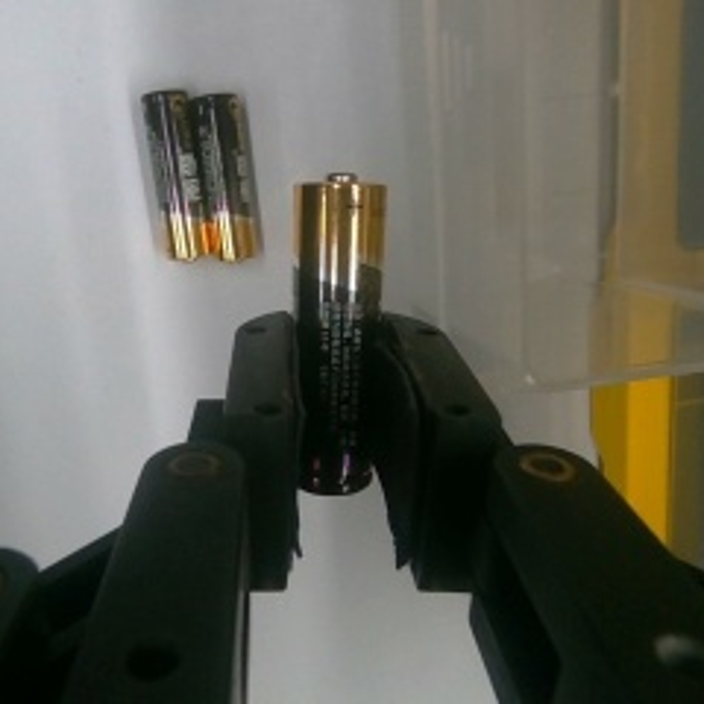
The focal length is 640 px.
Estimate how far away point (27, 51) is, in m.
0.185
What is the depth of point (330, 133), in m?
0.202
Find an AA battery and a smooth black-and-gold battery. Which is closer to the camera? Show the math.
AA battery: pixel (338, 206), depth ≈ 8.5 cm
Smooth black-and-gold battery: pixel (165, 104), depth ≈ 18.2 cm
Compare the depths: 8.5 < 18.2
Closer to the camera: AA battery
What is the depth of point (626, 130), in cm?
20.4
